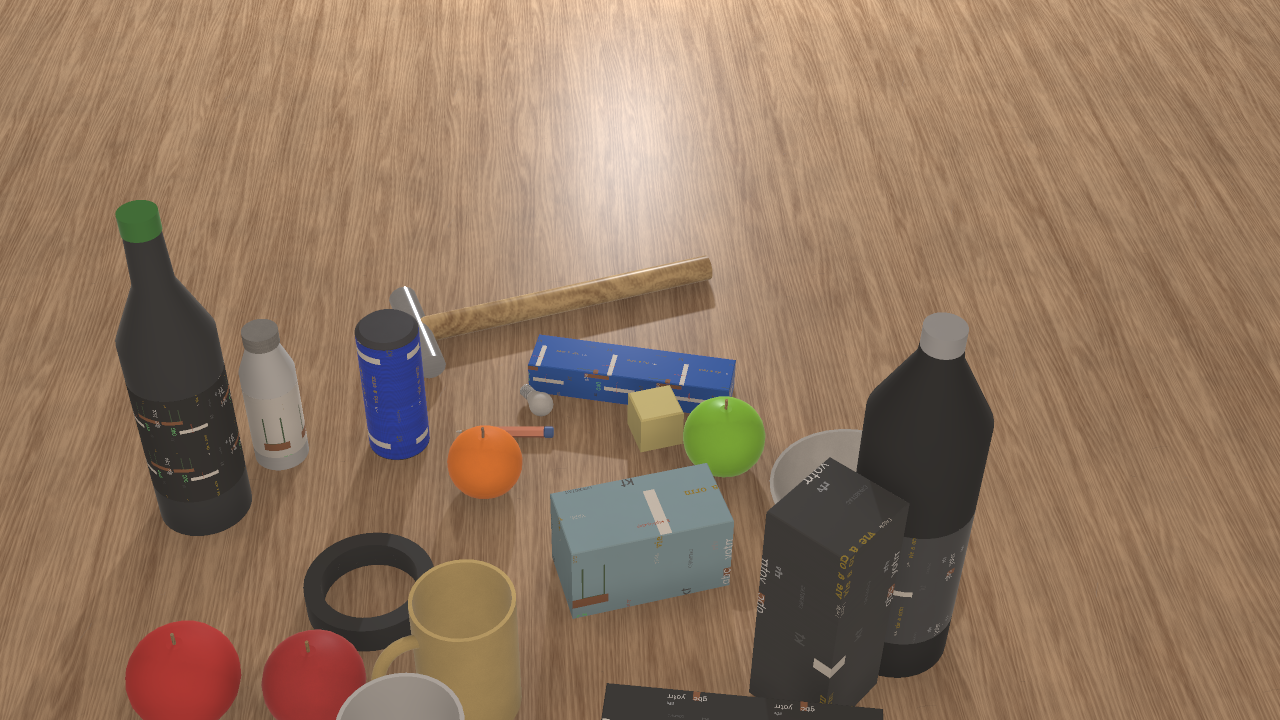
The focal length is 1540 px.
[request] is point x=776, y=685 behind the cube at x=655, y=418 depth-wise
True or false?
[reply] False.
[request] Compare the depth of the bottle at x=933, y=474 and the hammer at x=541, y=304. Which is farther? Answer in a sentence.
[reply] The hammer is further.
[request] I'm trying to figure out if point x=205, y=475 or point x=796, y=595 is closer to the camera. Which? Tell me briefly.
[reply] Point x=796, y=595.
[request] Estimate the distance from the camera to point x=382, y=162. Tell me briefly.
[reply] 1.711 m.
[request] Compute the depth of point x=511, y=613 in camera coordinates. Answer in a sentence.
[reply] It's roughly 1.076 m from the lens.
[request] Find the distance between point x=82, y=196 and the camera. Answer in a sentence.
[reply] Point x=82, y=196 sits about 1.652 m away.
